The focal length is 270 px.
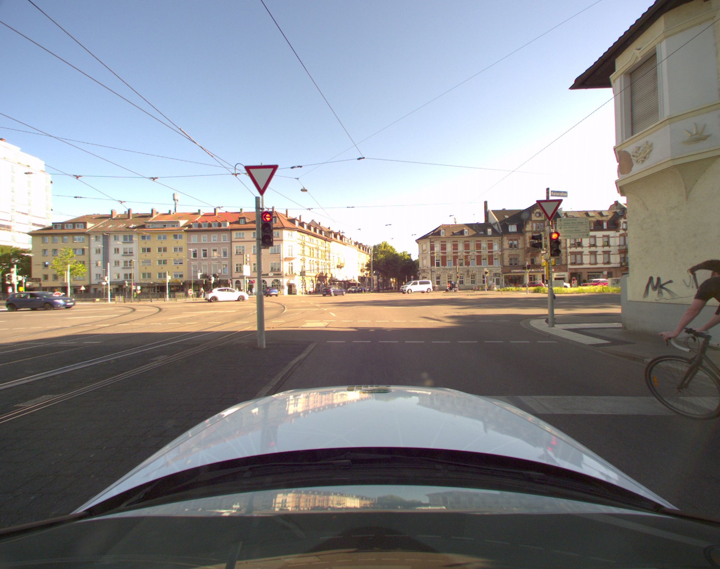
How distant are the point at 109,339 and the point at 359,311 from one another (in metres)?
9.76

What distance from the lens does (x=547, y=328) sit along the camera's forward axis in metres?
8.68

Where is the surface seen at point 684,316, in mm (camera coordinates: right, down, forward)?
(3413, 351, 2879)

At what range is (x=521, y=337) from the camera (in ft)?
24.6

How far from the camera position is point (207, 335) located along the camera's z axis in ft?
26.5

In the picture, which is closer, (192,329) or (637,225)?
(637,225)

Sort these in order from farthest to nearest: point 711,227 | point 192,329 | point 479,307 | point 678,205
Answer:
point 479,307
point 192,329
point 678,205
point 711,227

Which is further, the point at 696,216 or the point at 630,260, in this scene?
the point at 630,260

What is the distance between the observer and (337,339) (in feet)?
23.9

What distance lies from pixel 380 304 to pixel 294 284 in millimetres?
44090

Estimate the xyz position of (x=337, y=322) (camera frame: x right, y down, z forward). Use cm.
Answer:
(-106, 150, 1047)

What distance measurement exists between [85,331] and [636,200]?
1766 centimetres

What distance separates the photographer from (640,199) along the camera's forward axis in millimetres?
7059

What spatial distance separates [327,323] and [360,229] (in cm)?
1124

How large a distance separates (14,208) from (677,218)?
416 feet

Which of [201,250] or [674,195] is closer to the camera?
[674,195]

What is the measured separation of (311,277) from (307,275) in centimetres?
293

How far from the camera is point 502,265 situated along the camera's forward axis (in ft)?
187

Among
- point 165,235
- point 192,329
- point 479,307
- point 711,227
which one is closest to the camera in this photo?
point 711,227

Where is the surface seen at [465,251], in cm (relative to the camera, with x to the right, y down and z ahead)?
(2149, -655, 5743)

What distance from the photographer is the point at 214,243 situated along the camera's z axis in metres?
58.3

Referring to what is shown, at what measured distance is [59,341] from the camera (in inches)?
302

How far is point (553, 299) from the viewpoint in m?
20.6
